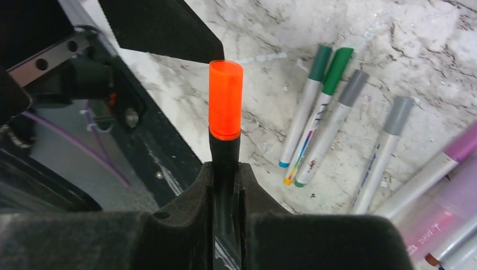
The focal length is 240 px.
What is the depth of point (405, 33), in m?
0.186
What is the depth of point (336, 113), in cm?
21.7
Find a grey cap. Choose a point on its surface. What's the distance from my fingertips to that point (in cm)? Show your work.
Where the fingertips would meet: at (229, 166), depth ≈ 14.9 cm
Grey cap: at (398, 115), depth ≈ 19.7 cm
Ahead = object depth − fingertip depth = 19.7 − 14.9 = 4.8 cm
Right of the fingertips ≈ 13.6 cm
Down from the fingertips ≈ -3.6 cm
Straight-line distance = √(ahead² + right² + down²) = √(4.8² + 13.6² + (-3.6)²) = 14.9 cm
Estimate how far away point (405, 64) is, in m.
0.190
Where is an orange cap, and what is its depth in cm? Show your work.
Pixel: (225, 70)
Edge pixels: (225, 140), (226, 61)
Size in the image = √((226 − 225)² + (140 − 61)²) = 79 px
True size ≈ 3.8 cm
Depth = focal length × true size ÷ size in the image = 240 × 3.8 ÷ 79 = 11.5 cm
